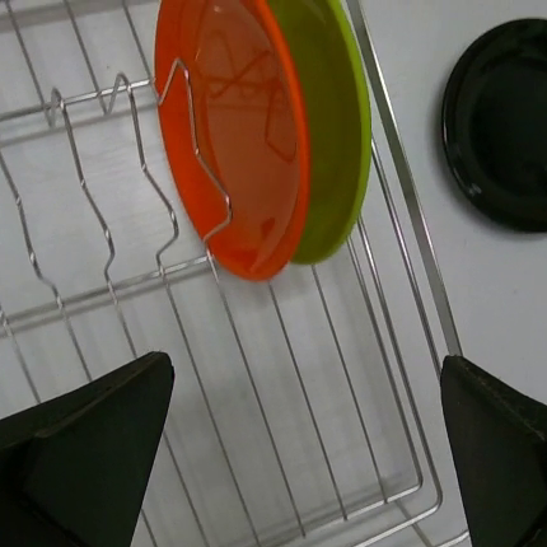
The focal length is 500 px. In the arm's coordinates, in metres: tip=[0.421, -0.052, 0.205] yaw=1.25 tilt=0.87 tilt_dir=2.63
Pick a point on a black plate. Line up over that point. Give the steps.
Black plate: at (536, 107)
Where the gripper would land: (252, 326)
Offset right in the image ≈ 0.204 m
Offset up in the image ≈ 0.159 m
Image right, in the arm's axes = (cos(yaw), sin(yaw)) = (cos(1.25), sin(1.25)) = (0.315, 0.949)
Image up, in the arm's axes = (-sin(yaw), cos(yaw)) = (-0.949, 0.315)
Move = offset right × image right + offset up × image up = 0.204 × (0.315, 0.949) + 0.159 × (-0.949, 0.315) = (-0.087, 0.244) m
Target = tip + move = (0.421, -0.052) + (-0.087, 0.244) = (0.334, 0.192) m
Length of the move = √((-0.087)² + 0.244²) = 0.259 m
Lined up already (within 0.02 m)? 0.259 ≥ 0.02, so no
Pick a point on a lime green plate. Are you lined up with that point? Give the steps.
Lime green plate: at (314, 26)
Where the gripper would land: (252, 326)
Offset right in the image ≈ 0.014 m
Offset up in the image ≈ 0.130 m
Image right, in the arm's axes = (cos(yaw), sin(yaw)) = (cos(1.25), sin(1.25)) = (0.315, 0.949)
Image up, in the arm's axes = (-sin(yaw), cos(yaw)) = (-0.949, 0.315)
Move = offset right × image right + offset up × image up = 0.014 × (0.315, 0.949) + 0.130 × (-0.949, 0.315) = (-0.119, 0.054) m
Target = tip + move = (0.421, -0.052) + (-0.119, 0.054) = (0.302, 0.002) m
Length of the move = √((-0.119)² + 0.054²) = 0.131 m
Lined up (within 0.02 m)? 0.131 ≥ 0.02, so no
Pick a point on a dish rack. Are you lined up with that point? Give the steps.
Dish rack: at (295, 492)
Where the gripper would land: (252, 326)
Offset right in the image ≈ 0.030 m
Offset up in the image ≈ -0.119 m
Image right, in the arm's axes = (cos(yaw), sin(yaw)) = (cos(1.25), sin(1.25)) = (0.315, 0.949)
Image up, in the arm's axes = (-sin(yaw), cos(yaw)) = (-0.949, 0.315)
Move = offset right × image right + offset up × image up = 0.030 × (0.315, 0.949) + (-0.119) × (-0.949, 0.315) = (0.122, -0.009) m
Target = tip + move = (0.421, -0.052) + (0.122, -0.009) = (0.543, -0.061) m
Length of the move = √(0.122² + (-0.009)²) = 0.122 m
Lined up (within 0.02 m)? 0.122 ≥ 0.02, so no
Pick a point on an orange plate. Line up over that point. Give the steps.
Orange plate: at (230, 43)
Where the gripper would land: (252, 326)
Offset right in the image ≈ -0.019 m
Offset up in the image ≈ 0.132 m
Image right, in the arm's axes = (cos(yaw), sin(yaw)) = (cos(1.25), sin(1.25)) = (0.315, 0.949)
Image up, in the arm's axes = (-sin(yaw), cos(yaw)) = (-0.949, 0.315)
Move = offset right × image right + offset up × image up = -0.019 × (0.315, 0.949) + 0.132 × (-0.949, 0.315) = (-0.131, 0.024) m
Target = tip + move = (0.421, -0.052) + (-0.131, 0.024) = (0.290, -0.028) m
Length of the move = √((-0.131)² + 0.024²) = 0.133 m
Lined up already (within 0.02 m)? 0.133 ≥ 0.02, so no
